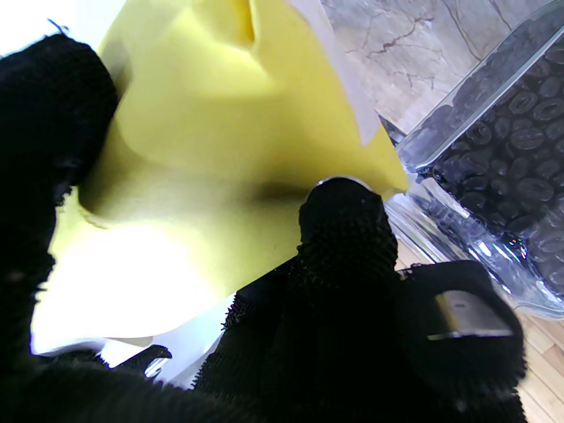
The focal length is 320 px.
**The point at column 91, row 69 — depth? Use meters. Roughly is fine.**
0.08

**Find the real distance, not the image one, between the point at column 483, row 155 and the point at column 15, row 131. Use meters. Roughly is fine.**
0.15

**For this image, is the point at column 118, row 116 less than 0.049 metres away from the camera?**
no

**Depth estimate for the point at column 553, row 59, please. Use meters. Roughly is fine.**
0.12

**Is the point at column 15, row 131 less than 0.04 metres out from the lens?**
no

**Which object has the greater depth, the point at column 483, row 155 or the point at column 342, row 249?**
point at column 483, row 155

